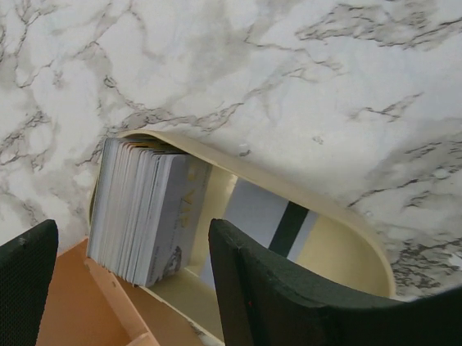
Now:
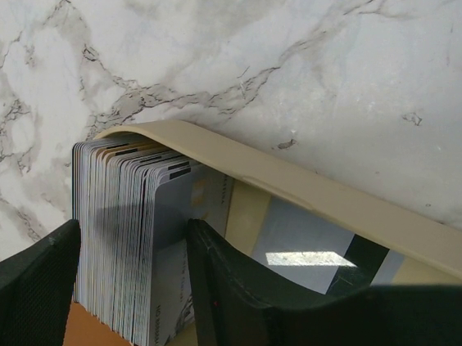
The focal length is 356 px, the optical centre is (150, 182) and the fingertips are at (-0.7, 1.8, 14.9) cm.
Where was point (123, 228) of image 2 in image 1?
[136, 194]
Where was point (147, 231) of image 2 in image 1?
[156, 200]
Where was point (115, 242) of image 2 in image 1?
[128, 208]
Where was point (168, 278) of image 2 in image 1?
[164, 232]
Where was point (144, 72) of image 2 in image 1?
[150, 99]
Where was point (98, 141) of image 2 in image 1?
[121, 139]
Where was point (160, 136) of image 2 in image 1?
[167, 138]
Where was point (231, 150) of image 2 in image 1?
[210, 151]
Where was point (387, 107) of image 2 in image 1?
[304, 132]
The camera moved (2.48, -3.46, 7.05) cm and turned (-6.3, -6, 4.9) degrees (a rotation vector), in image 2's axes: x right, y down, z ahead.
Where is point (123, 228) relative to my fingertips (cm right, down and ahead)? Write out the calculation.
In image 1: (136, 194)
Lens distortion: small
Without the rotation = (136, 194) rotated by (6.3, 6, -4.9) degrees = (173, 154)
Parallax in y = 154 - 228 = -74 px
Pixels from centre = 154 - 182 = -28 px
Depth = (focal length · move down - pixels from centre · move ahead) / parallax = (356 · (-3.46) - (-28) · 7.05) / (-74) = (-1231.76 - (-197.4)) / (-74) = -1034.36 / (-74) = 14.0 cm
Right of the camera = (x - centre x) · depth / focal length = (123 - 150) · 14.0 / 356 = -1.1 cm
Down from the camera = (y - centre y) · depth / focal length = (228 - 182) · 14.0 / 356 = 1.8 cm
Offset = (right, down, depth) - fingertips = (-1.1, 1.8, 14.0) - (-0.7, 1.8, 14.9) = (-0.4, 0.0, -0.9) cm
Between the fingers? yes
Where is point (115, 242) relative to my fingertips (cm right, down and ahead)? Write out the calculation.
In image 1: (128, 208)
Lens distortion: small
Without the rotation = (128, 208) rotated by (6.3, 6, -4.9) degrees = (166, 169)
Parallax in y = 169 - 242 = -73 px
Pixels from centre = 169 - 182 = -13 px
Depth = (focal length · move down - pixels from centre · move ahead) / parallax = (356 · (-3.46) - (-13) · 7.05) / (-73) = (-1231.76 - (-91.65)) / (-73) = -1140.11 / (-73) = 15.6 cm
Right of the camera = (x - centre x) · depth / focal length = (115 - 150) · 15.6 / 356 = -1.5 cm
Down from the camera = (y - centre y) · depth / focal length = (242 - 182) · 15.6 / 356 = 2.6 cm
Offset = (right, down, depth) - fingertips = (-1.5, 2.6, 15.6) - (-0.7, 1.8, 14.9) = (-0.8, 0.8, 0.7) cm
Between the fingers? maybe
